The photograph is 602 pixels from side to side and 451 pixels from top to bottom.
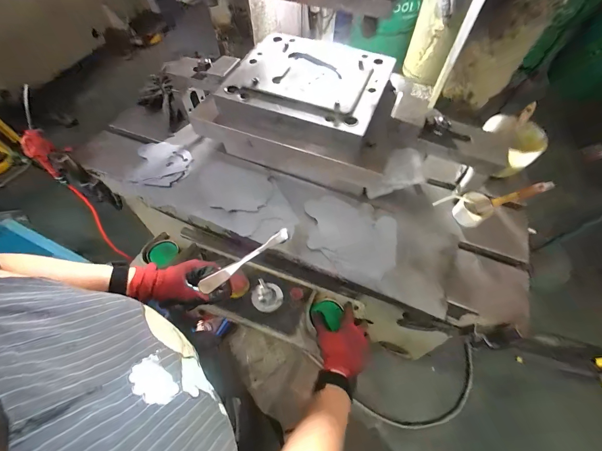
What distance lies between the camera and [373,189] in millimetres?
612

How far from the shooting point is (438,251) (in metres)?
0.583

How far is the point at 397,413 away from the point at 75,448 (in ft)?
4.634

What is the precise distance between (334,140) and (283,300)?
1.206 ft

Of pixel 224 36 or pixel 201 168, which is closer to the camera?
pixel 201 168

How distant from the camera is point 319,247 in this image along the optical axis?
59.9cm

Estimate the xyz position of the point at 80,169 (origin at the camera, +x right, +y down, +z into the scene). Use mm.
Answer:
(-617, -157, 758)

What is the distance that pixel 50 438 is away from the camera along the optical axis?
0.536 ft

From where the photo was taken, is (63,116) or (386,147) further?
(63,116)

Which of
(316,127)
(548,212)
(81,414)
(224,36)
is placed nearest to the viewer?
(81,414)

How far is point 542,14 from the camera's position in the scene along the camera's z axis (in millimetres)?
613

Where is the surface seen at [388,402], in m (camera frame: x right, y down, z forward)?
(0.408, 0.824, 1.266)

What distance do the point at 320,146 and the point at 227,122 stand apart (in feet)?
0.706

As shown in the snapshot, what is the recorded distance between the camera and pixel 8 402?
0.521 ft

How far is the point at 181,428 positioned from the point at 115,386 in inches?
2.49

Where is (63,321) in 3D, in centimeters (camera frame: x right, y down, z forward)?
(-20.2, 8.1, 23.0)

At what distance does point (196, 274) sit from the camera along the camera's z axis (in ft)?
1.424

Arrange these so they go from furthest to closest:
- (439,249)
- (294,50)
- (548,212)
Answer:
1. (548,212)
2. (294,50)
3. (439,249)

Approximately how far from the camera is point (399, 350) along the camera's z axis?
115.7cm

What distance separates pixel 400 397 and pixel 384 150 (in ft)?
3.950

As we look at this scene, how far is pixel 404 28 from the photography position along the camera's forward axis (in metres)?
2.094

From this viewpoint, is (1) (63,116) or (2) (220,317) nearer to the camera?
(2) (220,317)

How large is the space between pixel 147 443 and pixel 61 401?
65mm
